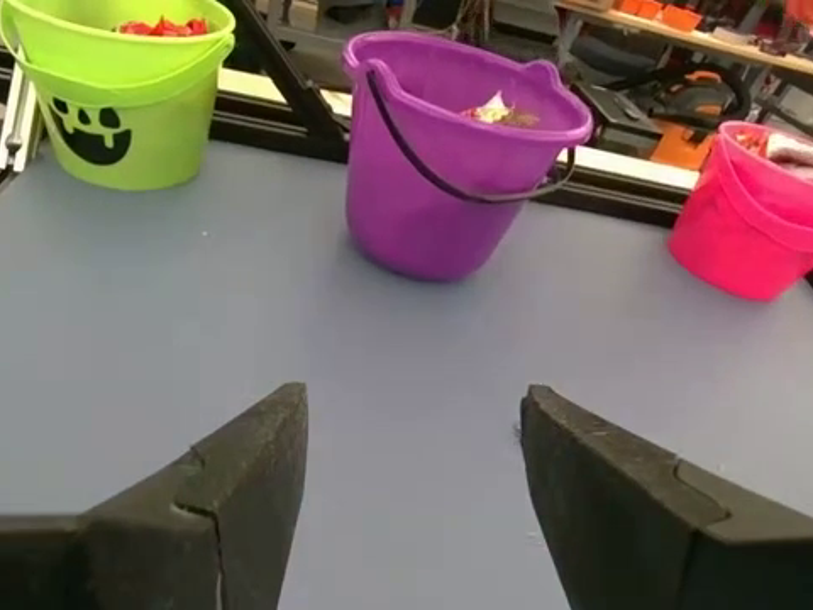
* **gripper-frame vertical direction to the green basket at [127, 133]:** up
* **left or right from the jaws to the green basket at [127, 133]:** left
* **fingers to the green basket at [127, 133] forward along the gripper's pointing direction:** 11.4 in
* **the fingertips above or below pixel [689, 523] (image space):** above
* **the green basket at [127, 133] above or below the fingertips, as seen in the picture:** above
